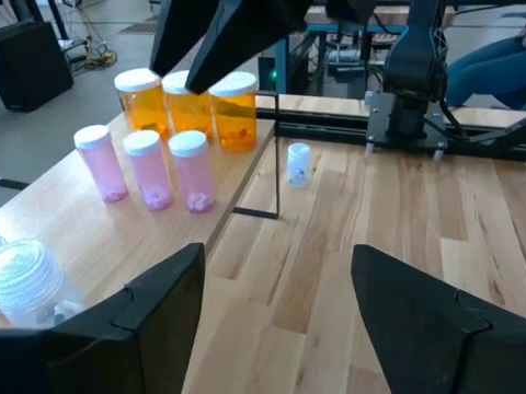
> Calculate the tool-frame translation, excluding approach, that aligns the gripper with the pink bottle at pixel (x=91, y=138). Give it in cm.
13.4 left, 0.7 up
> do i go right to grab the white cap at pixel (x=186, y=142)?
no
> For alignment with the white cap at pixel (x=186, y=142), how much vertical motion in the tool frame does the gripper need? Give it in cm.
0.7 up
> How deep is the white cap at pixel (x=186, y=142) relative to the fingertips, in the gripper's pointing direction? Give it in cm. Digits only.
15.5
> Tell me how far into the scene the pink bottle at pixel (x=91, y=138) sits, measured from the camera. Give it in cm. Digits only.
27.0
